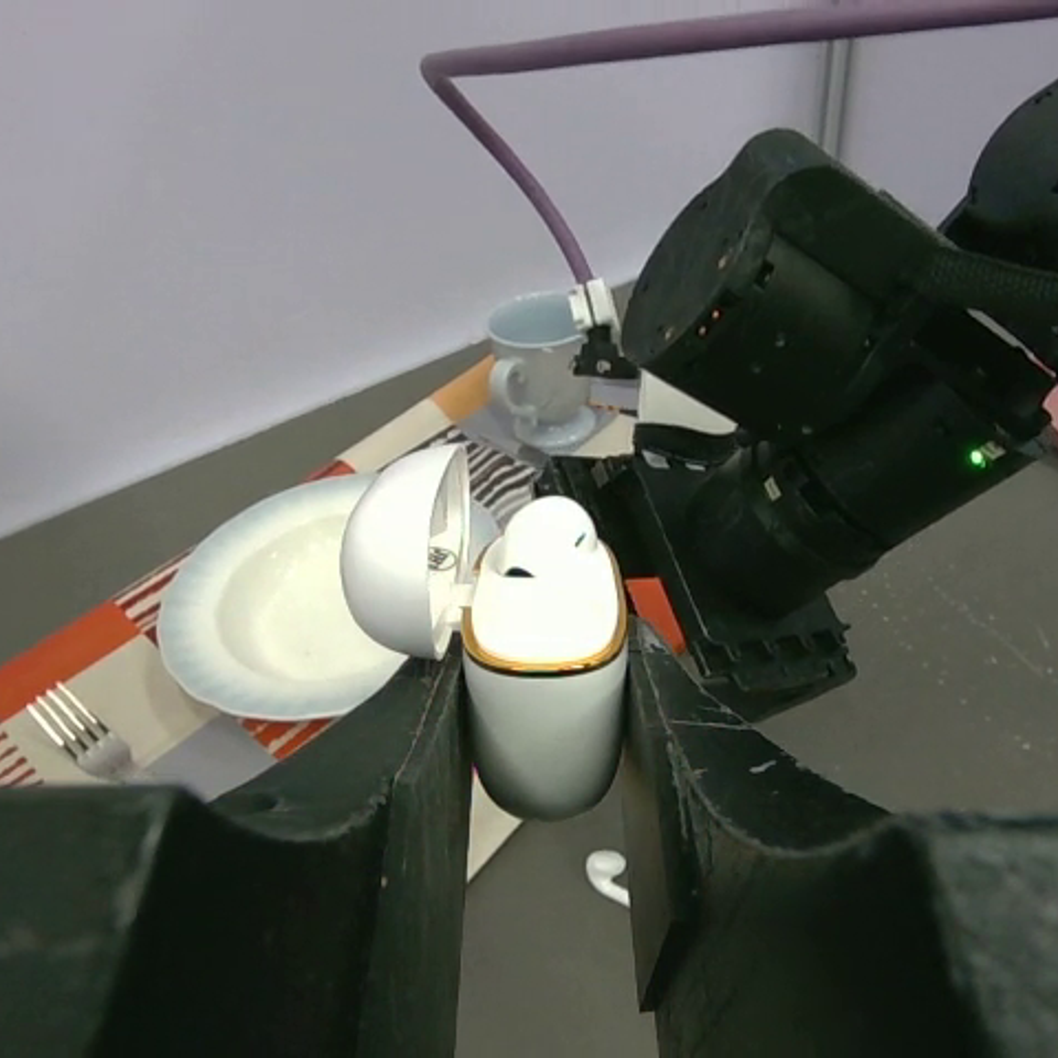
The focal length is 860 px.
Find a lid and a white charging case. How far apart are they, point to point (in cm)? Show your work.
Lid: pixel (406, 560), depth ≈ 10.9 cm
White charging case: pixel (543, 633), depth ≈ 11.3 cm
Difference across the image ≈ 2.0 cm
Depth difference = 11.3 − 10.9 = 0.4 cm
Total distance = √(difference across the image² + depth difference²) = √(2.0² + 0.4²) = 2.0 cm
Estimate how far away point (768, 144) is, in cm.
20.4
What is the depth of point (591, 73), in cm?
78.3
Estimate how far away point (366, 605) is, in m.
0.110
